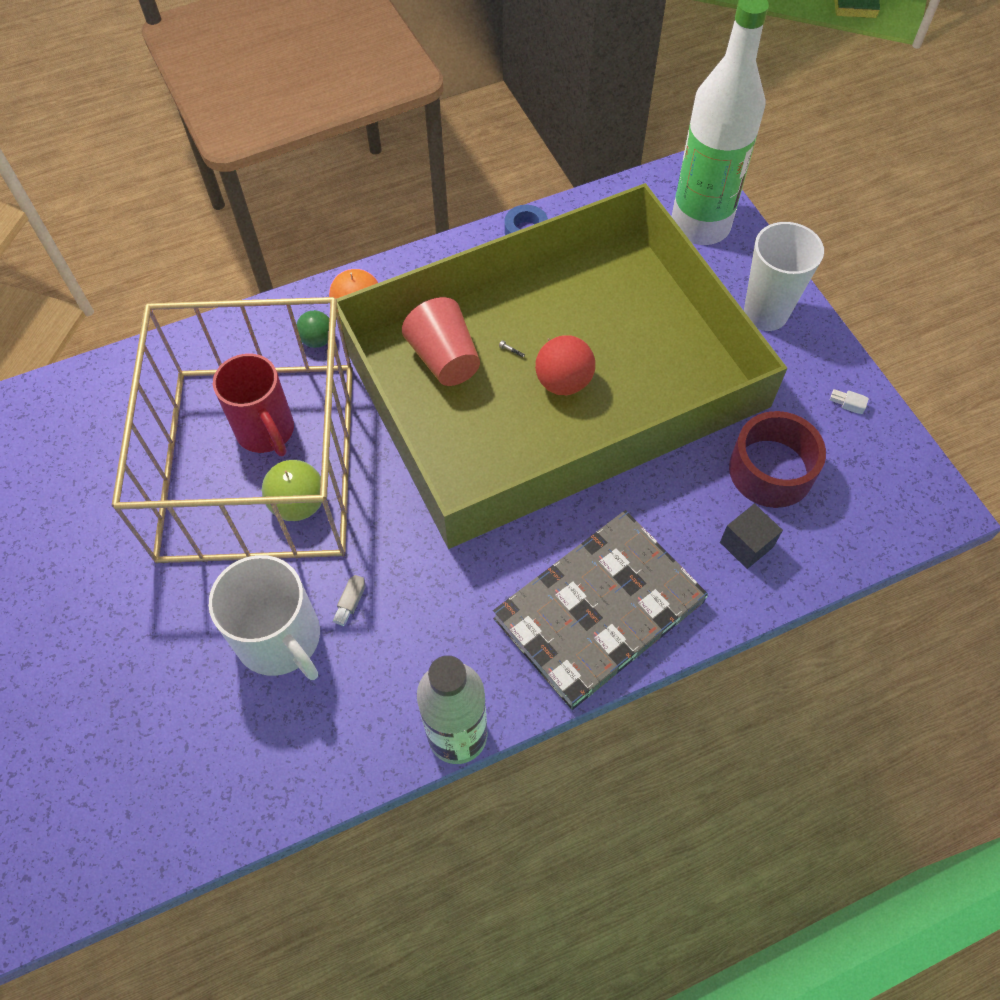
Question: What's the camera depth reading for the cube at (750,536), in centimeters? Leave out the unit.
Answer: 99.5

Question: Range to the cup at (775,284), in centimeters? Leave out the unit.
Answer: 108.4

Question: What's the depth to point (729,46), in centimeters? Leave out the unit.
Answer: 102.1

